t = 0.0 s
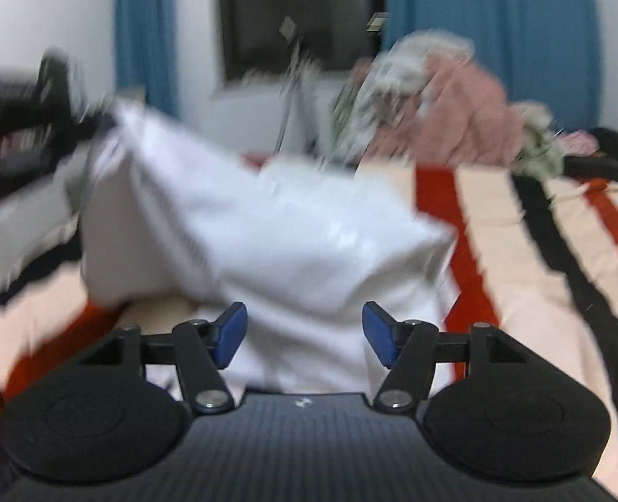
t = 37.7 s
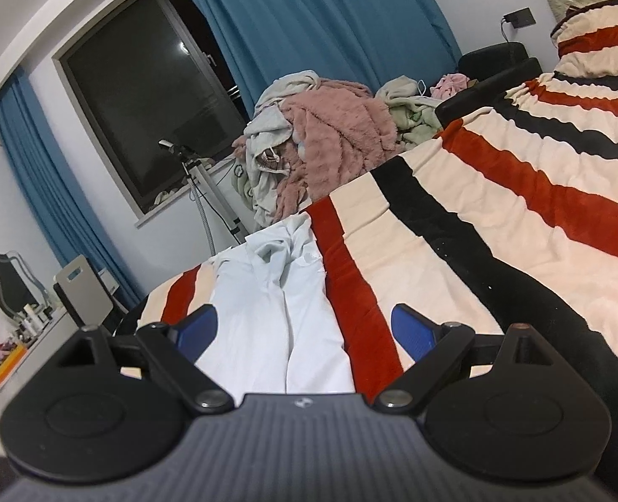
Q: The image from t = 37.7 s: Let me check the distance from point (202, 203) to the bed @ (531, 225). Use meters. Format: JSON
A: {"estimate_m": 1.695}
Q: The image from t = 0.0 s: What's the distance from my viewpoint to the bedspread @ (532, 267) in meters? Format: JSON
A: {"estimate_m": 0.335}
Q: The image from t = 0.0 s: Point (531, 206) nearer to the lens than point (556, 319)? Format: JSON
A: {"estimate": false}
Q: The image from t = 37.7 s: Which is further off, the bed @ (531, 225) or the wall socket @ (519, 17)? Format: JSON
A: {"estimate": "wall socket"}
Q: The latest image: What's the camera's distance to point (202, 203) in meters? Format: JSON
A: {"estimate_m": 1.742}
